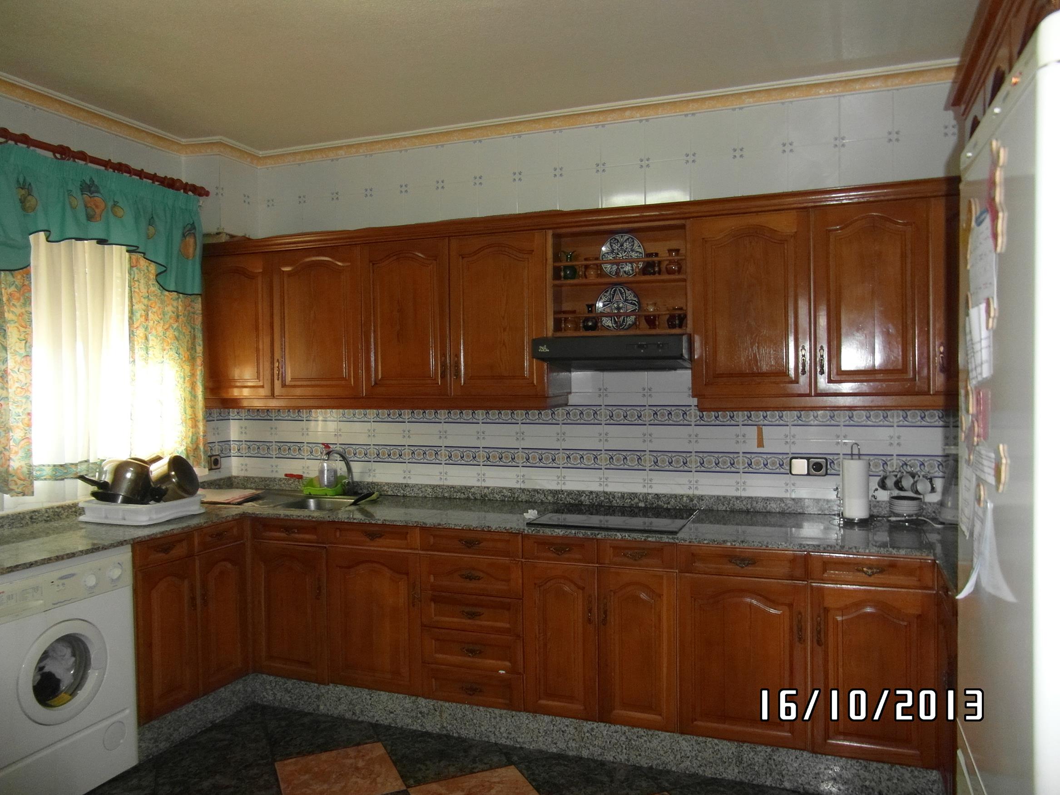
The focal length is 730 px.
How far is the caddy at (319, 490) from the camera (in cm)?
374.6
